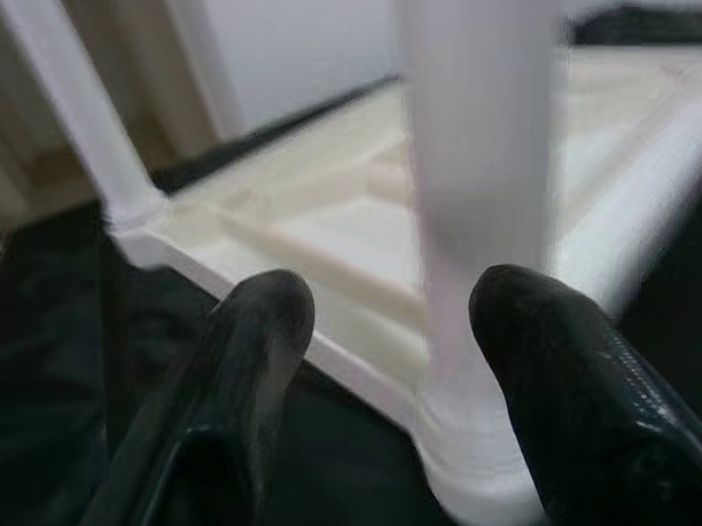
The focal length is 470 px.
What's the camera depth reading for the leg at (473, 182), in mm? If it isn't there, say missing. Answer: 117 millimetres
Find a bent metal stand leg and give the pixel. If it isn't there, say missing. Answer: missing
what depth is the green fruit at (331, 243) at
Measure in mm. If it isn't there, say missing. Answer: missing
